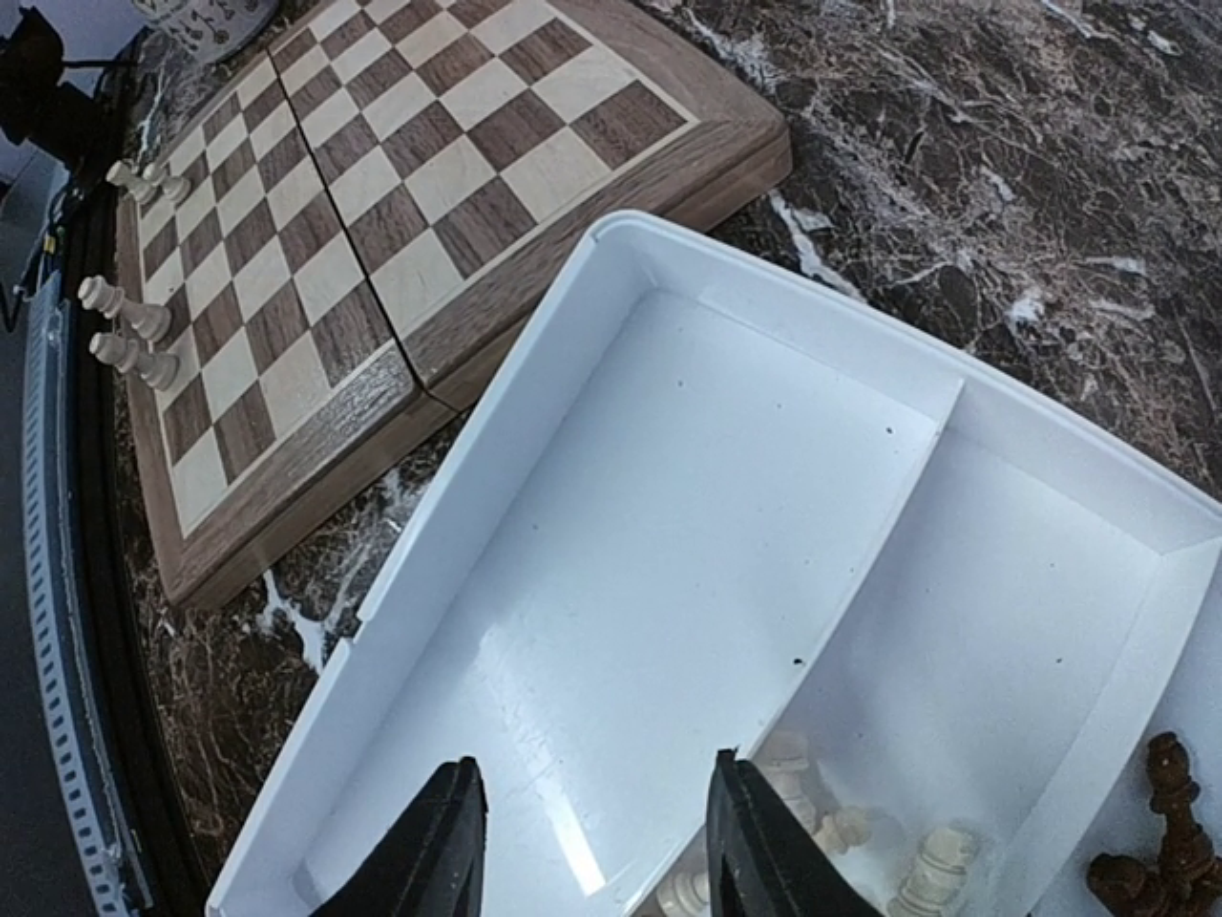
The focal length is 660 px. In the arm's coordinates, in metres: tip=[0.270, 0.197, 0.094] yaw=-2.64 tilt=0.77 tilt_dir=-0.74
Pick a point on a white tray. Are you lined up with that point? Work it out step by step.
White tray: pixel (732, 507)
Where the gripper would land if lowered vertically: (686, 724)
Offset right in the image ≈ 0.014 m
Offset up in the image ≈ 0.059 m
Image right, in the arm's axes = (cos(yaw), sin(yaw)) = (cos(-2.64), sin(-2.64)) = (-0.877, -0.481)
Image up, in the arm's axes = (-sin(yaw), cos(yaw)) = (0.481, -0.877)
Move = offset right × image right + offset up × image up = 0.014 × (-0.877, -0.481) + 0.059 × (0.481, -0.877) = (0.016, -0.058) m
New position = tip + move = (0.270, 0.197) + (0.016, -0.058) = (0.286, 0.139) m
Length of the move = √(0.016² + (-0.058)²) = 0.060 m
Lined up (within 0.02 m)? 0.060 ≥ 0.02, so no
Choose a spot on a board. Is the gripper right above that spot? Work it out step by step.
Board: pixel (405, 167)
Where the gripper would land if lowered vertically: (686, 724)
Offset right in the image ≈ -0.092 m
Offset up in the image ≈ 0.193 m
Image right, in the arm's axes = (cos(yaw), sin(yaw)) = (cos(-2.64), sin(-2.64)) = (-0.877, -0.481)
Image up, in the arm's axes = (-sin(yaw), cos(yaw)) = (0.481, -0.877)
Move = offset right × image right + offset up × image up = -0.092 × (-0.877, -0.481) + 0.193 × (0.481, -0.877) = (0.174, -0.125) m
New position = tip + move = (0.270, 0.197) + (0.174, -0.125) = (0.444, 0.072) m
Length of the move = √(0.174² + (-0.125)²) = 0.214 m
Lined up (within 0.02 m)? 0.214 ≥ 0.02, so no
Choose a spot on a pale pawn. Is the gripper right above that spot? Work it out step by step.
Pale pawn: pixel (149, 319)
Where the gripper would land if lowered vertically: (686, 724)
Offset right in the image ≈ -0.232 m
Offset up in the image ≈ 0.156 m
Image right, in the arm's axes = (cos(yaw), sin(yaw)) = (cos(-2.64), sin(-2.64)) = (-0.877, -0.481)
Image up, in the arm's axes = (-sin(yaw), cos(yaw)) = (0.481, -0.877)
Move = offset right × image right + offset up × image up = -0.232 × (-0.877, -0.481) + 0.156 × (0.481, -0.877) = (0.278, -0.025) m
New position = tip + move = (0.270, 0.197) + (0.278, -0.025) = (0.548, 0.172) m
Length of the move = √(0.278² + (-0.025)²) = 0.279 m
Lined up (within 0.02 m)? 0.279 ≥ 0.02, so no
